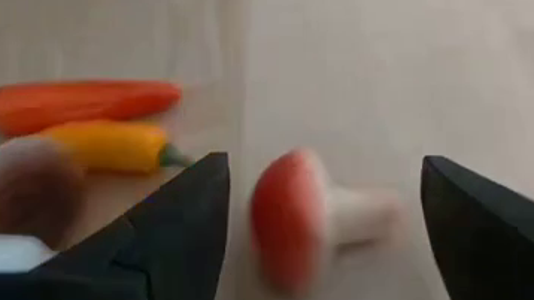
| the yellow pepper depth along approach from fingertips (inches) | 0.6 |
| the brown-capped mushroom at [18, 187] left/right of gripper | left |
| tip-to-small red-capped mushroom at [302, 217] offset (inches) | left: 0.3, down: 0.1 and back: 0.5 |
| TCP correction for the red pepper stick (inches) | left: 2.6 and up: 0.3 |
| TCP correction for the yellow pepper (inches) | left: 2.2 and up: 0.0 |
| tool tip to the red pepper stick along axis (inches) | 1.0 |
